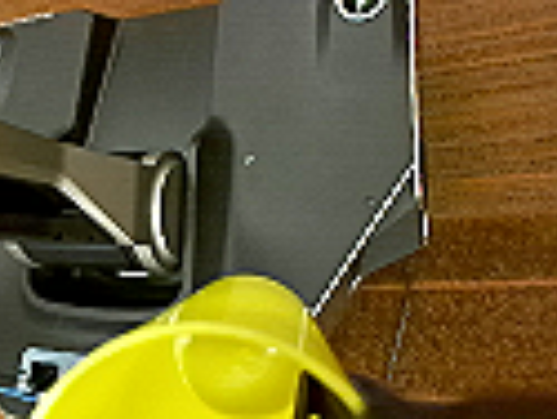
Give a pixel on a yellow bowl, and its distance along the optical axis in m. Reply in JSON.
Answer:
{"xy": [225, 363], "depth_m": 0.143}

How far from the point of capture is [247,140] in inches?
17.57

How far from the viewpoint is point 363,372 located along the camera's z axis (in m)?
0.666

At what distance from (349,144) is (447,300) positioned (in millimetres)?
367

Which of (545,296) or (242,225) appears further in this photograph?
(545,296)

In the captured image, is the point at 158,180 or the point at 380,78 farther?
the point at 380,78

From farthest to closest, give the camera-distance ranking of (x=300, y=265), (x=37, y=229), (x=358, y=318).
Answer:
(x=358, y=318) > (x=300, y=265) > (x=37, y=229)

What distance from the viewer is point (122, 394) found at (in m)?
0.132

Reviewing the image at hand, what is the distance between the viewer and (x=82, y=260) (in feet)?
1.287

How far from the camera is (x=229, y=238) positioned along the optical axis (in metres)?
0.422

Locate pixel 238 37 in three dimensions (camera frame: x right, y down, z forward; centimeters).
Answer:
(-4.8, -20.6, 48.1)

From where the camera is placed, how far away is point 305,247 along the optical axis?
0.407 metres

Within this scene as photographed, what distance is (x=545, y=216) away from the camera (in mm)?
624

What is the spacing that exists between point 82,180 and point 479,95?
2.025 feet

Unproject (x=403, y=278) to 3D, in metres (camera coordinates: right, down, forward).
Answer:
(0.205, 0.114, 0.667)

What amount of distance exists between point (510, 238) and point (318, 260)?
39.5 cm

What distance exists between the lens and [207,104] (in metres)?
0.507

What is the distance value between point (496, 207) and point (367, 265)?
1.042ft
